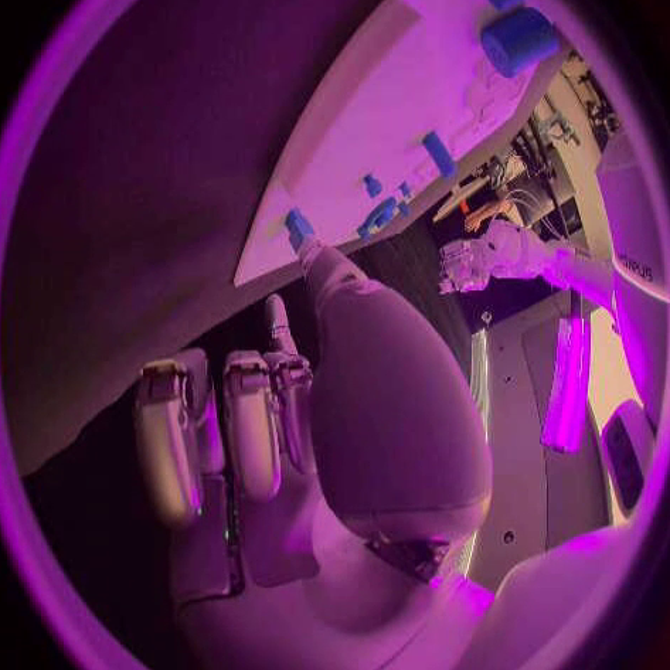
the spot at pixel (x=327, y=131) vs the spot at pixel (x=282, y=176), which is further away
the spot at pixel (x=282, y=176)

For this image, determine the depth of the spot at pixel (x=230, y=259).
around 5.9 inches

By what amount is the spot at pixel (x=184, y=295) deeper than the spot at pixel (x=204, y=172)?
around 2.7 inches

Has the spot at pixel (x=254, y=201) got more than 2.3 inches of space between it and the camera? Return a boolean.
true

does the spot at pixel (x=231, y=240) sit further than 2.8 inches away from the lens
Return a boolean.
true

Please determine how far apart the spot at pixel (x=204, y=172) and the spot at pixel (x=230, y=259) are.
around 3.5 inches

